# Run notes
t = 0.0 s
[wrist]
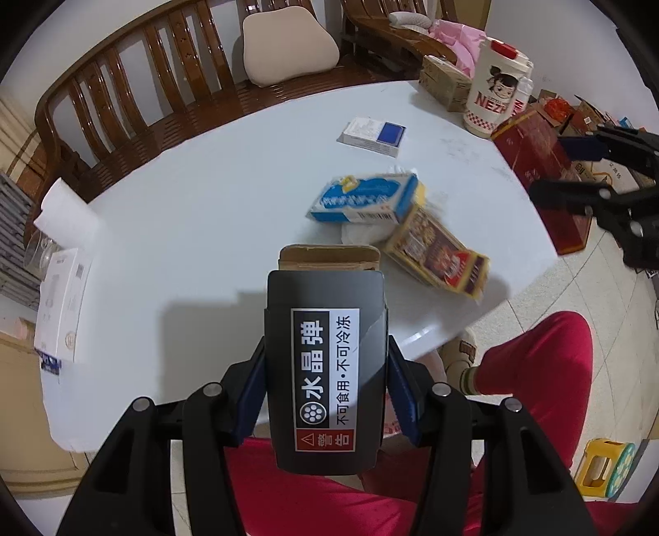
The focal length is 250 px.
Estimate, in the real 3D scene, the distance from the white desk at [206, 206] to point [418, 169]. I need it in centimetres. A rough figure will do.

30 centimeters

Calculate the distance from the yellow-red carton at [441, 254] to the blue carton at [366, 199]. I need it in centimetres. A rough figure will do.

9 centimeters

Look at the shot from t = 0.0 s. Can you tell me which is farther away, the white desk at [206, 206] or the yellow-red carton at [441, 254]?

the white desk

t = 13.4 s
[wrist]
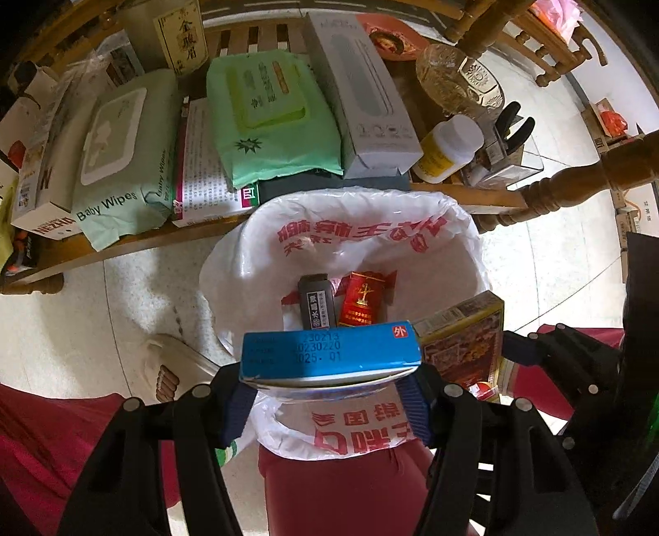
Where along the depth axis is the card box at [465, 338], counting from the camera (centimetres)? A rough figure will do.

12 centimeters

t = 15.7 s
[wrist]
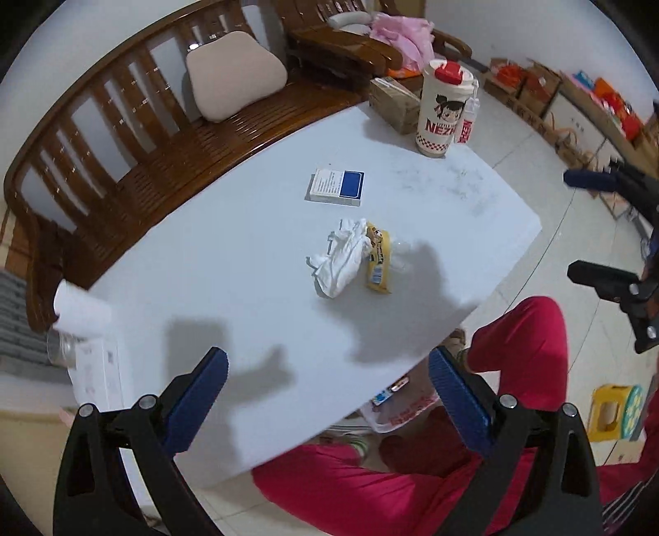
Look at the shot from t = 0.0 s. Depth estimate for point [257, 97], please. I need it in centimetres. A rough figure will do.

81 centimeters

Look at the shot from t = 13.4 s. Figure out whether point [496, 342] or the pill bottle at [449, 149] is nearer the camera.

point [496, 342]

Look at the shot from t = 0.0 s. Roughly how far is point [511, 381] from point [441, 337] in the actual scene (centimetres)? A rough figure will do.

34 centimeters

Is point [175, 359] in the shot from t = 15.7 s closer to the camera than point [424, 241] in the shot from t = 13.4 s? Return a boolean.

false

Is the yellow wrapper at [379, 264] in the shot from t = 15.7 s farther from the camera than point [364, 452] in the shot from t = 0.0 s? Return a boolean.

true

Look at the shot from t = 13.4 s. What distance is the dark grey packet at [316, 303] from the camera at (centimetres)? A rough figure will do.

37 centimeters

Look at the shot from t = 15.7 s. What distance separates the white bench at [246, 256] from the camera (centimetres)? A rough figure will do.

39 centimeters

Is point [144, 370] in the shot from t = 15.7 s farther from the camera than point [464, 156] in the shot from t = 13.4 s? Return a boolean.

true

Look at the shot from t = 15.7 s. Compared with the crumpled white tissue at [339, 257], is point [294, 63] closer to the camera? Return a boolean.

false

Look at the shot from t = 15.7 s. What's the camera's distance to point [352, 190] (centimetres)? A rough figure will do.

39 centimeters

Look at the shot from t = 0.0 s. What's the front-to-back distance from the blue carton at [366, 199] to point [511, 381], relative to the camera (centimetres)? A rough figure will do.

15 centimeters

